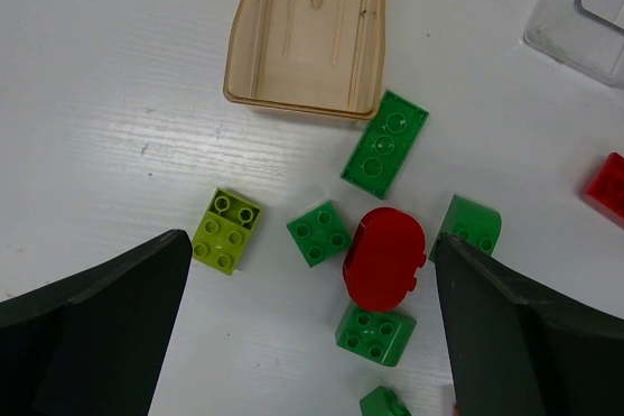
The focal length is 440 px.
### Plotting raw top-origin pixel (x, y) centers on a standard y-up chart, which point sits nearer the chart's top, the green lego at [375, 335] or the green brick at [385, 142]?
the green lego

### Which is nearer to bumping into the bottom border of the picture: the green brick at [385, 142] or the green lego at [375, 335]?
the green lego

